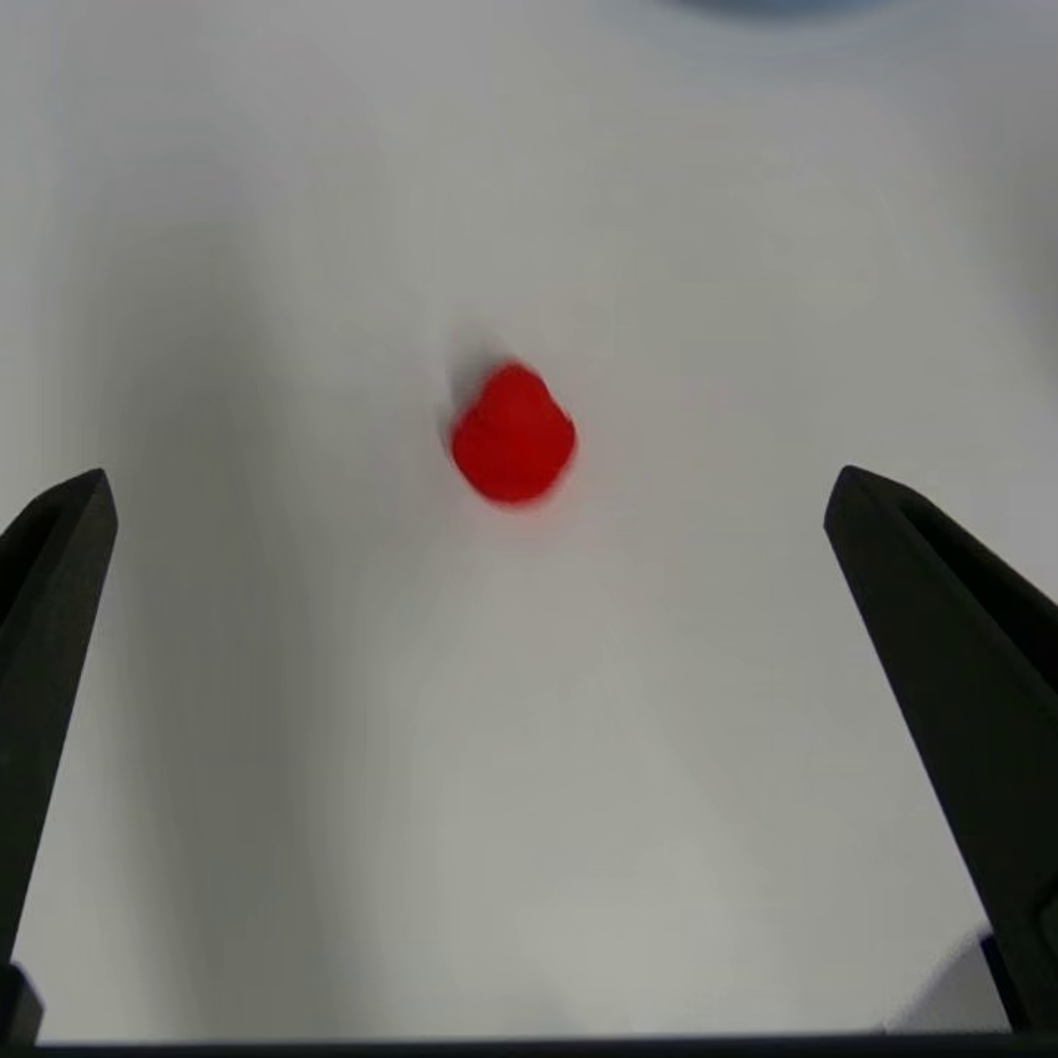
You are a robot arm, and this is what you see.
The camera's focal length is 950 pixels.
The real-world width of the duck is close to 4.2 cm.
